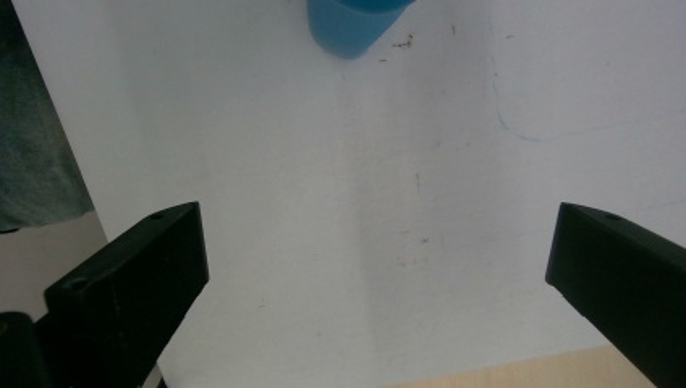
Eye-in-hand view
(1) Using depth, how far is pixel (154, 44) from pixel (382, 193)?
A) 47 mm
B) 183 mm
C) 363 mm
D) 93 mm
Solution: B
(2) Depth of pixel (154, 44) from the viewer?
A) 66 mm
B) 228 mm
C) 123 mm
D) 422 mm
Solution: B
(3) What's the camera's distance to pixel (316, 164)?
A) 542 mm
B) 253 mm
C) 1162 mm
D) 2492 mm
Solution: B
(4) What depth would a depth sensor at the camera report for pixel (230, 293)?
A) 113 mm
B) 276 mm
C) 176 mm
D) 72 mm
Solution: B
